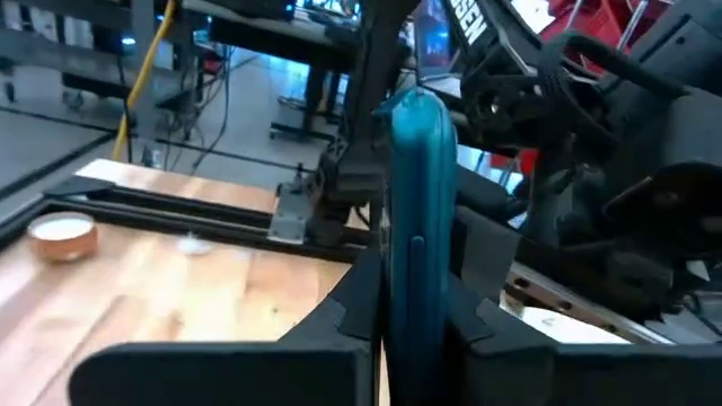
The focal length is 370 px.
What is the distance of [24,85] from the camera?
2599mm

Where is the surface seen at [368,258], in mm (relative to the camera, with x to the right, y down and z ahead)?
(1, 14, 100)

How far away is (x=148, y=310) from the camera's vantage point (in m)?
0.384

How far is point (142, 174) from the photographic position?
61.4 cm

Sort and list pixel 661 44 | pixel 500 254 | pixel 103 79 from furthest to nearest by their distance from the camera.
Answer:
pixel 103 79
pixel 661 44
pixel 500 254

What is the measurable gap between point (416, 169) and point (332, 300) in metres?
0.032

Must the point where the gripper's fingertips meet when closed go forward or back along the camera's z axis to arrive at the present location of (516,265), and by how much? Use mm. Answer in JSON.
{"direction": "forward", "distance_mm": 57}

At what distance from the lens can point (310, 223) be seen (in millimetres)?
540

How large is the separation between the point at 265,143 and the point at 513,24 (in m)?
2.775

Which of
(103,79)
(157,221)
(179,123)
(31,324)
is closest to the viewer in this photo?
(31,324)

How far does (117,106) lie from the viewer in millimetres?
2768

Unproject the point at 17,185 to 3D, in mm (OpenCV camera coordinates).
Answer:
(-1646, -102, 1717)

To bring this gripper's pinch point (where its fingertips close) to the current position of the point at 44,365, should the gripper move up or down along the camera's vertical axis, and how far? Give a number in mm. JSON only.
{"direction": "down", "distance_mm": 117}

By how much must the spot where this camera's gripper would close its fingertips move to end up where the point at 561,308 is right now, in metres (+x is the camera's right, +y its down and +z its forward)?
(0.078, 0.026, 0.053)

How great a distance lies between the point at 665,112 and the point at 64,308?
49.8 centimetres

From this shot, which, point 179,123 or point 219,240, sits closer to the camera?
point 219,240

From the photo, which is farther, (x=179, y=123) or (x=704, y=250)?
(x=179, y=123)

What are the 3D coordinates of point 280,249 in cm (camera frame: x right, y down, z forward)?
(-12.0, 6.1, 52.4)

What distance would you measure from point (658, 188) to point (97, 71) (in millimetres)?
2918

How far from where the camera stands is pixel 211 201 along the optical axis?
0.597 meters

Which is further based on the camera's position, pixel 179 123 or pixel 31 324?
pixel 179 123

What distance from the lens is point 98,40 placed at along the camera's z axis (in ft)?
8.291

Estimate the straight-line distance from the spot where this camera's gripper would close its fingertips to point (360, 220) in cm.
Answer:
46.0

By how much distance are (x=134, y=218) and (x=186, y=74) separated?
241.3 cm

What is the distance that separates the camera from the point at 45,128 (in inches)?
89.04

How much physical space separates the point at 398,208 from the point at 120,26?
3.038 metres

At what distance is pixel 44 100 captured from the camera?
2531 mm
